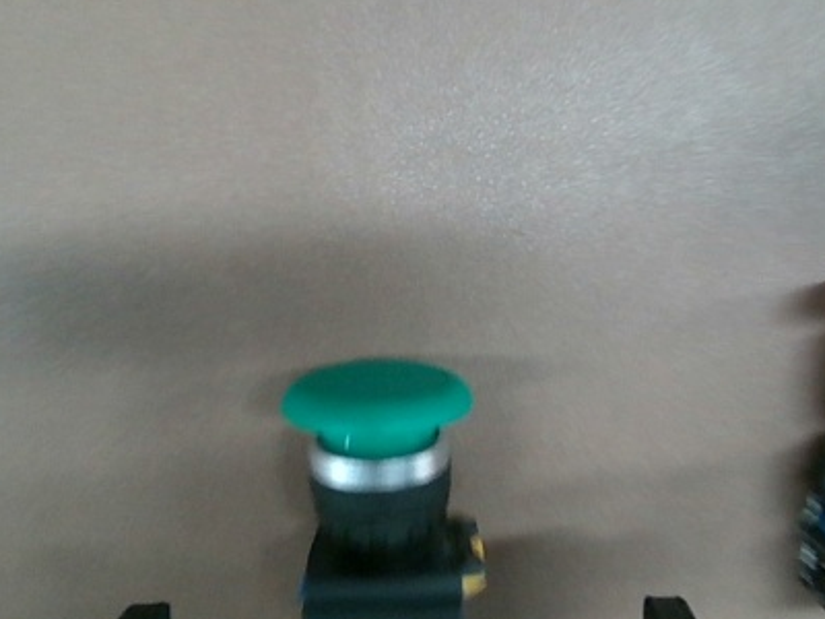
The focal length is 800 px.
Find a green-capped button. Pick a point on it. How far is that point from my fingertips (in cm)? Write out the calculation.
Where the fingertips would meet: at (408, 613), depth ≈ 16.4 cm
Green-capped button: at (376, 407), depth ≈ 15.5 cm
Forward = object depth - fingertip depth = 15.5 - 16.4 = -0.9 cm
Right of the fingertips ≈ -0.5 cm
Down from the fingertips ≈ -4.3 cm
Total distance = sqrt(forward^2 + right^2 + down^2) = sqrt((-0.9)^2 + (-0.5)^2 + (-4.3)^2) = 4.4 cm
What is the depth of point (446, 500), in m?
0.167
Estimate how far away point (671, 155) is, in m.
0.175
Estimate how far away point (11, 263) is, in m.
0.170
